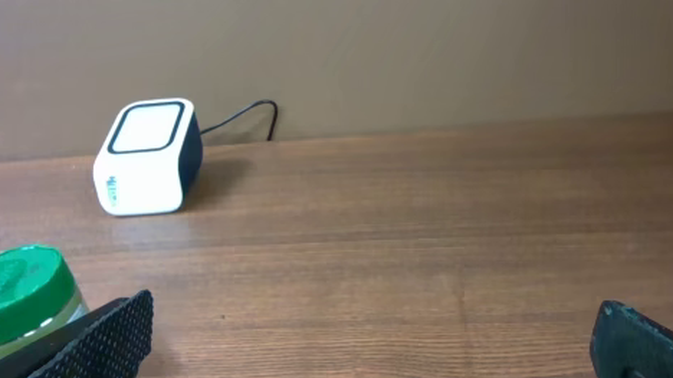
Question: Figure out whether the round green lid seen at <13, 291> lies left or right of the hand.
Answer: Left.

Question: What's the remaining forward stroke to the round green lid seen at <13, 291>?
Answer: ~135 mm.

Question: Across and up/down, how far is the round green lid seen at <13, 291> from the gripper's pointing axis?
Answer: Left 205 mm; down 113 mm.

